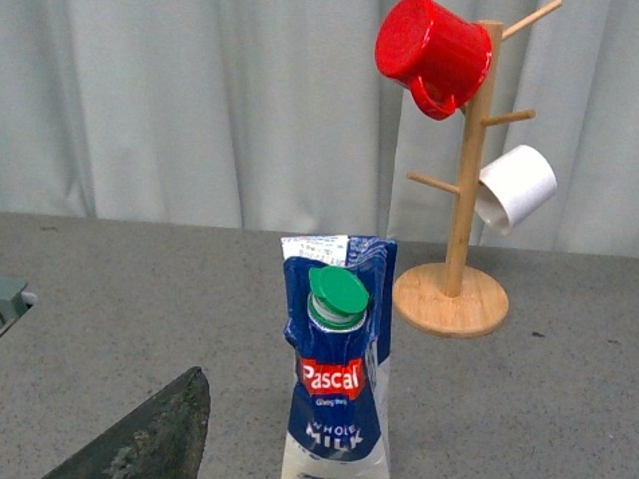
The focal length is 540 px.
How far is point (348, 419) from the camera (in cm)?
28.0
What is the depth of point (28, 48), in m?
0.626
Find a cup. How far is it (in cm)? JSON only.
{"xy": [435, 52], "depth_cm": 40.2}
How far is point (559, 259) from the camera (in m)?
0.706
